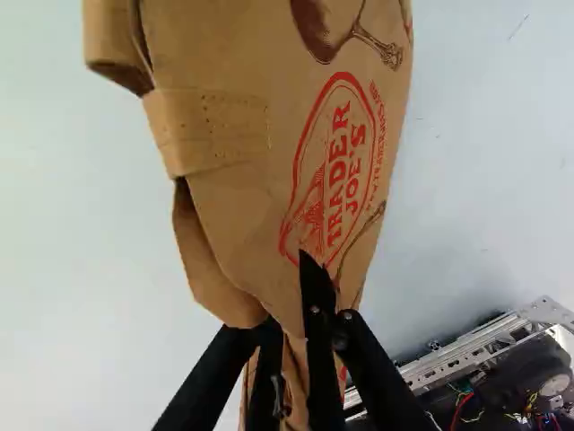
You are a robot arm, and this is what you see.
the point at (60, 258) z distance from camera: 43 cm
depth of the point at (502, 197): 37 cm
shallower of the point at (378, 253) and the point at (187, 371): The point at (378, 253)
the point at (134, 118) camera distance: 33 cm
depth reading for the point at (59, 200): 38 cm
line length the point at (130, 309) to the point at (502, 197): 78 cm
